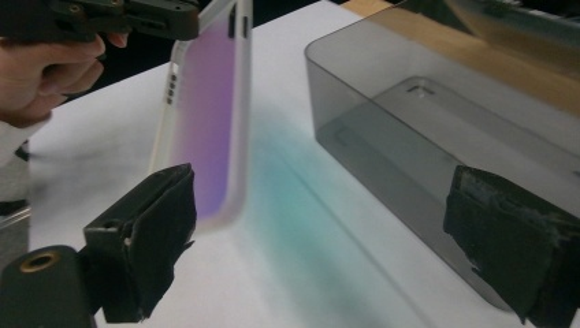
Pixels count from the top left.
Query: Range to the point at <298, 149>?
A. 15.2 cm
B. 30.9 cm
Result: B.
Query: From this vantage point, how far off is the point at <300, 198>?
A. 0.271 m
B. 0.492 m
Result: A.
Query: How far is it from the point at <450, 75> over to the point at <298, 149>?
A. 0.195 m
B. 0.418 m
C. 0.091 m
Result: A.
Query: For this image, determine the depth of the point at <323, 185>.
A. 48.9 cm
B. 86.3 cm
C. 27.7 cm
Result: C.
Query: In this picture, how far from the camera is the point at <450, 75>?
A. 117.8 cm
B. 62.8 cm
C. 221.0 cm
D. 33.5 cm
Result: D.
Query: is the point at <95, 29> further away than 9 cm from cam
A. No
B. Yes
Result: B.
